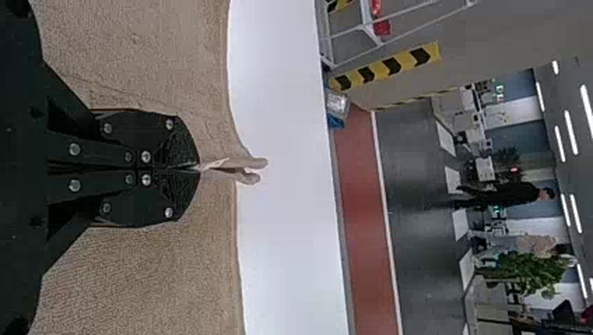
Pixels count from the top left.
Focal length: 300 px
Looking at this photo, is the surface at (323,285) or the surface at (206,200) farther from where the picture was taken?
The surface at (323,285).
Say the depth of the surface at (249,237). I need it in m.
Approximately 0.320 m.
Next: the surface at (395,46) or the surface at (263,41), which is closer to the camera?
The surface at (263,41).
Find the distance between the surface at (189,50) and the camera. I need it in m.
Approximately 0.281 m.
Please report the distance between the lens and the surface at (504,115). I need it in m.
Approximately 11.006 m.
